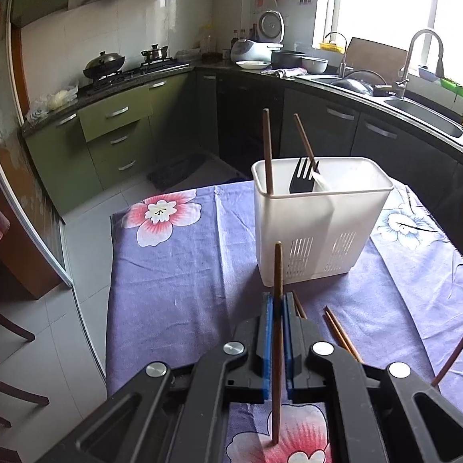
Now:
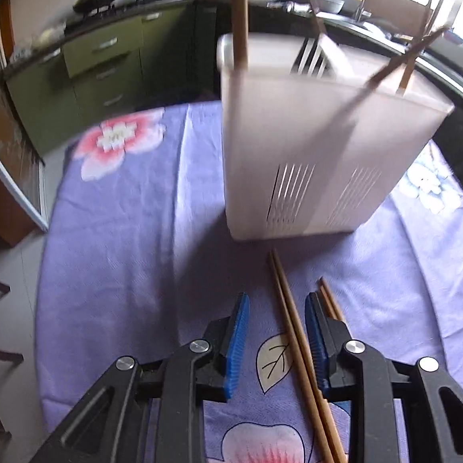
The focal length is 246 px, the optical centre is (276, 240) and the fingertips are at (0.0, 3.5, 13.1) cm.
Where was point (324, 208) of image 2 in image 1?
[323, 260]
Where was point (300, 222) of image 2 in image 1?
[308, 271]
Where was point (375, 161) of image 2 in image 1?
[350, 228]
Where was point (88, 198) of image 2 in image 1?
[149, 261]
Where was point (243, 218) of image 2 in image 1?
[272, 273]
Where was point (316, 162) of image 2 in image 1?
[314, 235]
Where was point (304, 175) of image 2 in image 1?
[308, 243]
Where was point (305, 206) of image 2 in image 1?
[310, 261]
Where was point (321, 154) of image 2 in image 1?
[317, 230]
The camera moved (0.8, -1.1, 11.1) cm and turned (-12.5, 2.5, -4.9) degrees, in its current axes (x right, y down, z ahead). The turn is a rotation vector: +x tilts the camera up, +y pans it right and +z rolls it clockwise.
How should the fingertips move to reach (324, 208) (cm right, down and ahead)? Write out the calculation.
Same point in image 1: (323, 260)
Lens distortion: small
Corrected for the turn = (323, 260) rotated by (12.5, -2.5, 4.9) degrees = (313, 210)
Shift in x = 313 - 324 = -11 px
Pixels from centre = 313 - 276 = 37 px
Depth = (focal length * move right - pixels from centre * move ahead) / shift = (246 * 0.8 - 37 * 11.1) / (-11) = (196.8 - 410.7) / (-11) = -213.9 / (-11) = 19.4 cm
Right of the camera = (x - centre x) * depth / focal length = (324 - 276) * 19.4 / 246 = 3.8 cm
Down from the camera = (y - centre y) * depth / focal length = (208 - 240) * 19.4 / 246 = -2.5 cm
From the fingertips = (right, down, depth) - fingertips = (3.8, -2.5, 19.4) - (0.0, 3.5, 13.1) = (3.8, -6.0, 6.3) cm
Is that point where the fingertips would close? no
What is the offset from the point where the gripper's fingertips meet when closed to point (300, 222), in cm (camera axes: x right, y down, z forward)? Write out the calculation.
Same point in image 1: (308, 271)
Lens distortion: small
Corrected for the turn = (308, 271) rotated by (12.5, -2.5, 4.9) degrees = (297, 219)
Shift in x = 297 - 300 = -3 px, too small to triangulate
Depth by eye ≈ 20.9 cm
Right of the camera = (x - centre x) * depth / focal length = (300 - 276) * 20.9 / 246 = 2.0 cm
Down from the camera = (y - centre y) * depth / focal length = (222 - 240) * 20.9 / 246 = -1.5 cm
From the fingertips = (right, down, depth) - fingertips = (2.0, -1.5, 20.9) - (0.0, 3.5, 13.1) = (2.0, -5.0, 7.8) cm
Is that point where the fingertips would close? no
